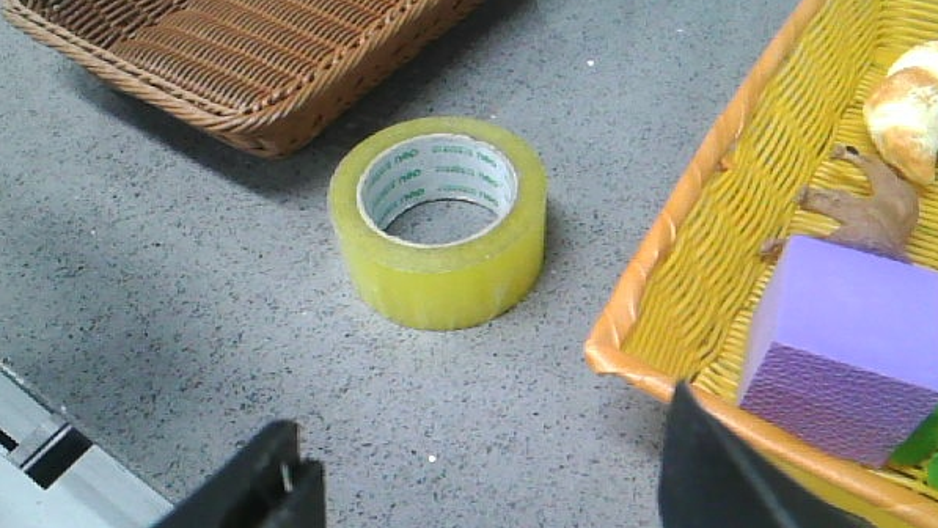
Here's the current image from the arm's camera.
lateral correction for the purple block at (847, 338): right
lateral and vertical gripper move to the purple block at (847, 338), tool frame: 135 mm to the right and 58 mm down
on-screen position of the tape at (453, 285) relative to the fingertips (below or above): above
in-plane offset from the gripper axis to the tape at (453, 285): 13 mm to the left and 70 mm down
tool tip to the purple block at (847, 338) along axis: 162 mm
